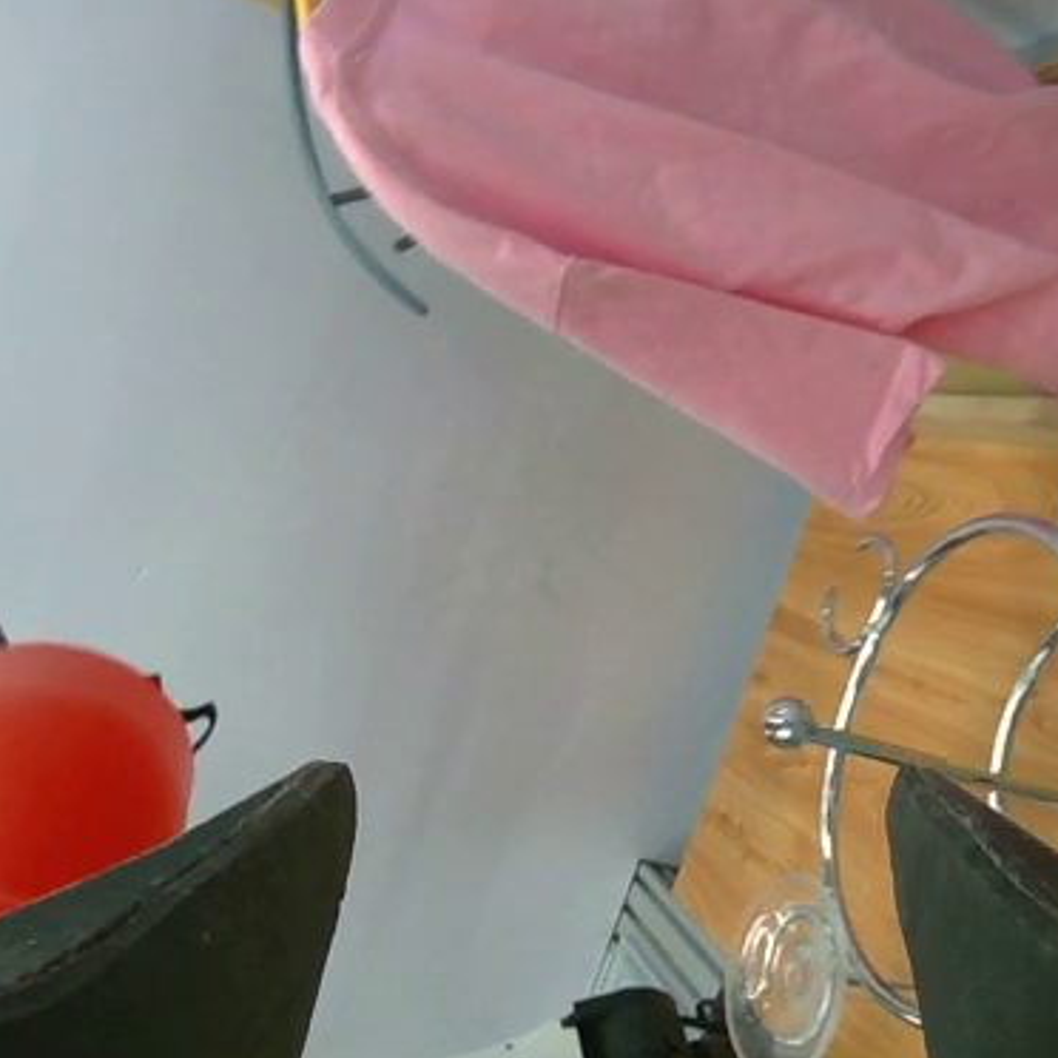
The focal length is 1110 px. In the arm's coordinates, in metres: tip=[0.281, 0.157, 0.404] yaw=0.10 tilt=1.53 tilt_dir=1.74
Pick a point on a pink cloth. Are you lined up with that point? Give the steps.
Pink cloth: pixel (772, 186)
Spot straight below the gripper: right of the picture
Offset right in the picture ≈ -0.107 m
Offset up in the picture ≈ 0.401 m
Picture right, in the arm's axes = (cos(yaw), sin(yaw)) = (cos(0.10), sin(0.10)) = (0.995, 0.100)
Picture up, in the arm's axes = (-sin(yaw), cos(yaw)) = (-0.100, 0.995)
Move = offset right * picture right + offset up * picture up = -0.107 * (0.995, 0.100) + 0.401 * (-0.100, 0.995) = (-0.147, 0.388) m
New position = tip + move = (0.281, 0.157) + (-0.147, 0.388) = (0.134, 0.545) m
Distance to move = sqrt((-0.147)^2 + 0.388^2) = 0.415 m
Lined up (within 0.02 m)? 0.415 >= 0.02, so no
